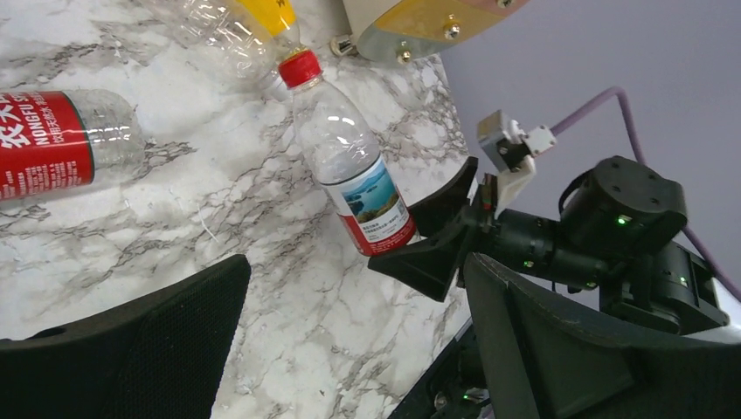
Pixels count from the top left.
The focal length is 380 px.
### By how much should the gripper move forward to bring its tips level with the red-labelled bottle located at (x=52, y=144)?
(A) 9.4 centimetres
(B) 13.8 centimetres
A

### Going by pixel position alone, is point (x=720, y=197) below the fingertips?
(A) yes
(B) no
B

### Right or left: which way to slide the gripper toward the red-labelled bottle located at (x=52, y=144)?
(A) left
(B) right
A

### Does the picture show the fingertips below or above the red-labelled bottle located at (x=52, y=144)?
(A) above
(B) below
B

